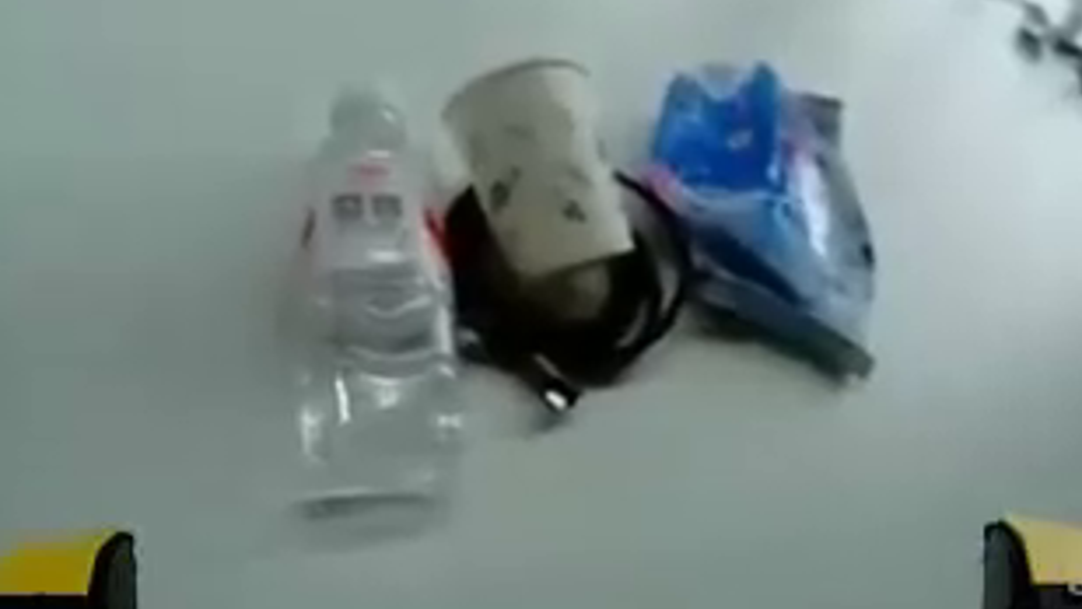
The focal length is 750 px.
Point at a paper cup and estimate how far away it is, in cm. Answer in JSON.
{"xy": [523, 120], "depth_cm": 29.1}
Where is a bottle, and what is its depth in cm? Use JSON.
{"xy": [383, 407], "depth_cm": 26.8}
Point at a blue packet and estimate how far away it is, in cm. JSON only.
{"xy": [751, 166], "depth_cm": 37.8}
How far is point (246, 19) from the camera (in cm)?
40.3
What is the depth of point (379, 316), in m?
0.262
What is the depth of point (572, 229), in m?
0.287
